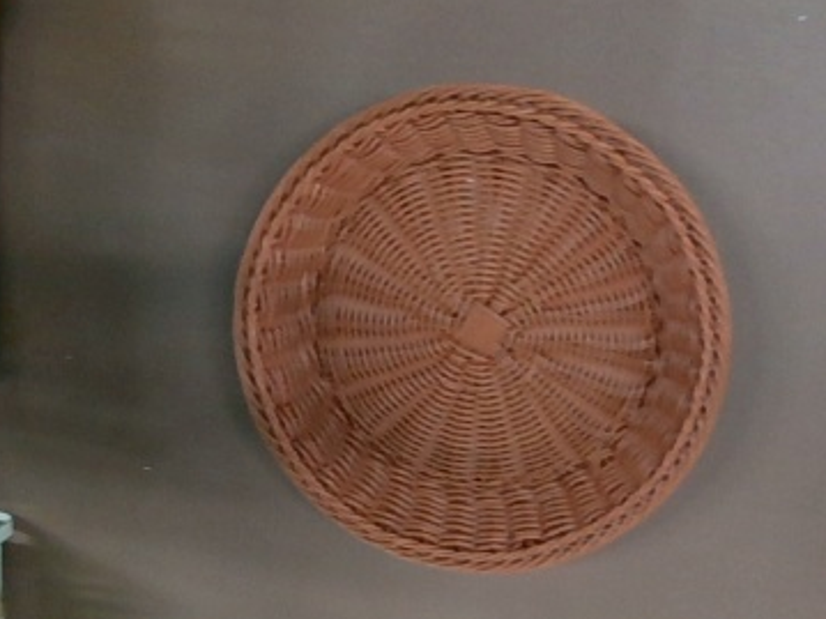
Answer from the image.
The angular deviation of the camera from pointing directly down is 15°.
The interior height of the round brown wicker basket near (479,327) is 4.5 centimeters.
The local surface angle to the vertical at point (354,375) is 88°.
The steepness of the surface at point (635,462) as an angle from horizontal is 59°.
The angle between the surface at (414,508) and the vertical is 42°.
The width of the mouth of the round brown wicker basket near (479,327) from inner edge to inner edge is 27.4 centimeters.
